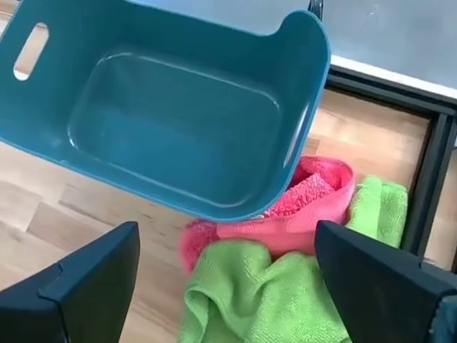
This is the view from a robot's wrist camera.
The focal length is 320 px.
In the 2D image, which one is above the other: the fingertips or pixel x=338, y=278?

the fingertips

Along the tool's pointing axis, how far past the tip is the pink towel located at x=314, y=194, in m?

0.176 m

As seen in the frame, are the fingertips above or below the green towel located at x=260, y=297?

above

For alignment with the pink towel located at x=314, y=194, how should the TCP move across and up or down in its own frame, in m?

right by 0.092 m; down by 0.060 m

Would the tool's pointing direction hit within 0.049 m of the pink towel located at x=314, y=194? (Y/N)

N

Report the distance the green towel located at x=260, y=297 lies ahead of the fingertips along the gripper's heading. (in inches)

5.0 in

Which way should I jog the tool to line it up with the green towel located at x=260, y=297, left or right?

right

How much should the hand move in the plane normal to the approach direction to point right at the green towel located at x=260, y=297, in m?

right by 0.039 m; down by 0.135 m

